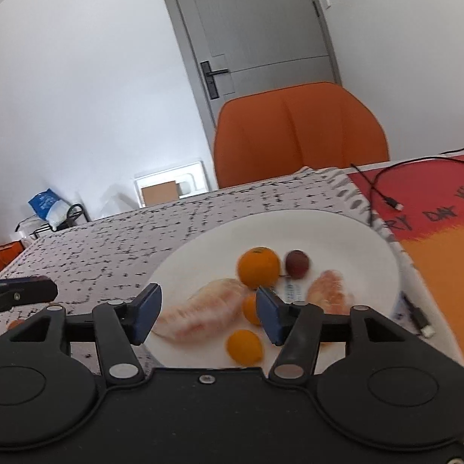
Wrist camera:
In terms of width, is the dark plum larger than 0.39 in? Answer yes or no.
Yes
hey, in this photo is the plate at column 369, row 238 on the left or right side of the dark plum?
right
